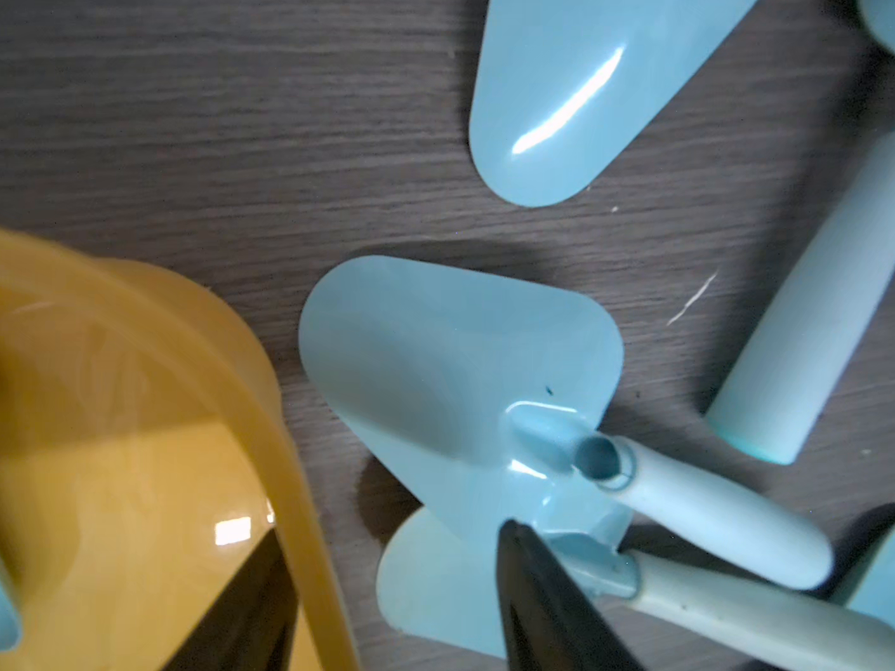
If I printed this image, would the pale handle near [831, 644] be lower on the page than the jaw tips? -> Yes.
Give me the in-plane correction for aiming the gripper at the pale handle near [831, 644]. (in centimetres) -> 15.0cm right; 7.3cm down.
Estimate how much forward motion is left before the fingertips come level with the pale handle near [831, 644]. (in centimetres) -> 1.9cm.
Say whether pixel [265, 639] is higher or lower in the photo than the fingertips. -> Lower.
